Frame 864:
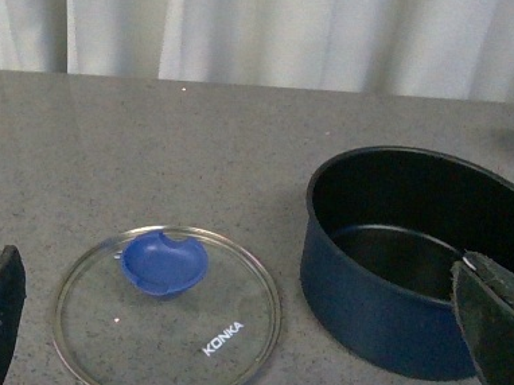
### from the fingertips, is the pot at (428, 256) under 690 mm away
yes

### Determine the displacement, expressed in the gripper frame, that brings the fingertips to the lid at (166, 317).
left: 22 mm, down: 232 mm, forward: 206 mm

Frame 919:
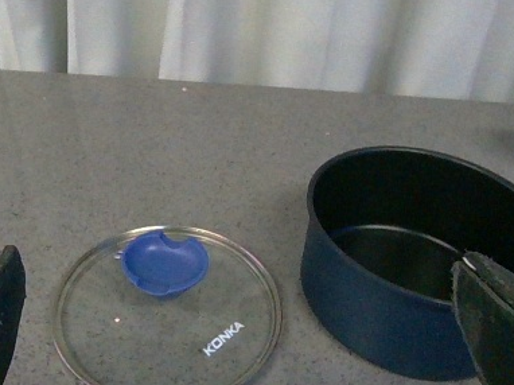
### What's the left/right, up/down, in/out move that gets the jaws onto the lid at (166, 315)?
left: 22 mm, down: 232 mm, forward: 208 mm

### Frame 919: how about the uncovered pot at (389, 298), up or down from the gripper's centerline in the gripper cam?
down

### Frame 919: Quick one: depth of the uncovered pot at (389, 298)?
321 mm

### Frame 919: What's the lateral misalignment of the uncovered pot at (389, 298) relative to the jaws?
right: 115 mm

